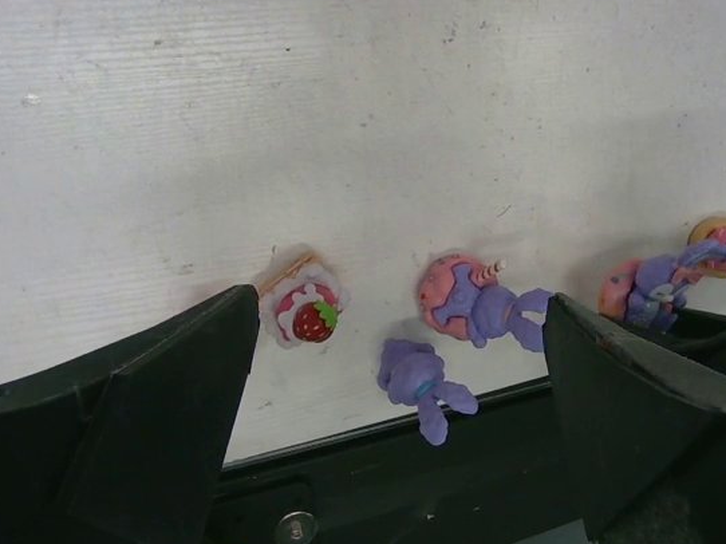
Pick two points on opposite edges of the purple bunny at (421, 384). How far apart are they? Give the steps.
Physical size ≈ 3.7 cm
Endpoints: (400, 404), (444, 364)
Apparent size = sqrt((444 - 400)^2 + (404 - 364)^2) = 59 px
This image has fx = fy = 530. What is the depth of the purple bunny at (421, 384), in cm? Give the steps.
Depth = focal length * physical size / apparent size = 530 * 3.7 / 59 = 33.2 cm
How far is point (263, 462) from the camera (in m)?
0.360
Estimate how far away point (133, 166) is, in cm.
29.7
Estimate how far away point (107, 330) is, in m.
0.309
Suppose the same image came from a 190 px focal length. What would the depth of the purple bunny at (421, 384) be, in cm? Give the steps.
Depth = focal length * physical size / apparent size = 190 * 3.7 / 59 = 11.9 cm
